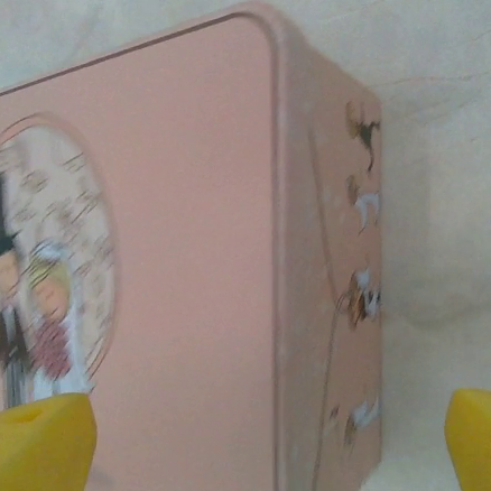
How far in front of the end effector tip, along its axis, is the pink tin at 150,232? About 6.3 cm.
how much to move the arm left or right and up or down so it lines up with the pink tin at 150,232 Approximately 3.8 cm left and 1.4 cm up.
